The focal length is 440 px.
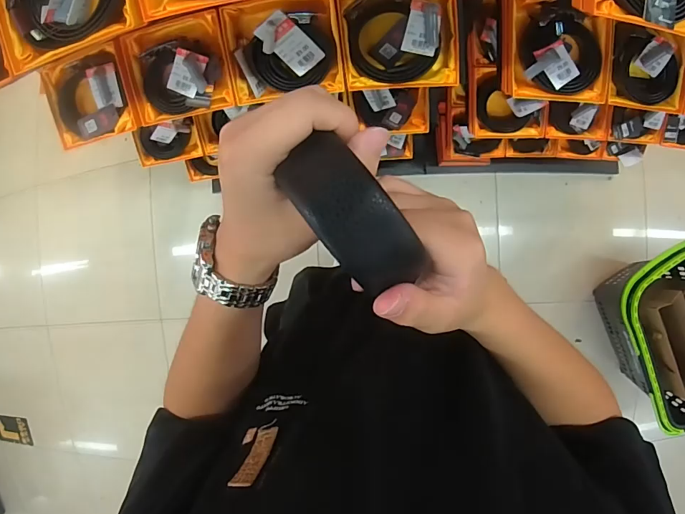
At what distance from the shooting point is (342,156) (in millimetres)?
195

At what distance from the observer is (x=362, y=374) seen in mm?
306

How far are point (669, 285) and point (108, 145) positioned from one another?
1.990 meters

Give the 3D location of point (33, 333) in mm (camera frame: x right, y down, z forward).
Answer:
(-1431, 299, 1660)

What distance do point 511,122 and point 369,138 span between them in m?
0.730

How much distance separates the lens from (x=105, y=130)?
23.21 inches

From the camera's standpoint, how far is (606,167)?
1.326m

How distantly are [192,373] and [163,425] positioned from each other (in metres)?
0.065

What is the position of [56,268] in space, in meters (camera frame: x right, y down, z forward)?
(-1.198, 0.008, 1.579)

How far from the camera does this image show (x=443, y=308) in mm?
232

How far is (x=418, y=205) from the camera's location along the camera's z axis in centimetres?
24.2

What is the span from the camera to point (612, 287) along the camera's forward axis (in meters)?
1.205

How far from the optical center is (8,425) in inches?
64.57

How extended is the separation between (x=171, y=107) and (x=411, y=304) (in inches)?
20.80

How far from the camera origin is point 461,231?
0.224 m

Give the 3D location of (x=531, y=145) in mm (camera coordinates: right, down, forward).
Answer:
(509, -317, 1104)
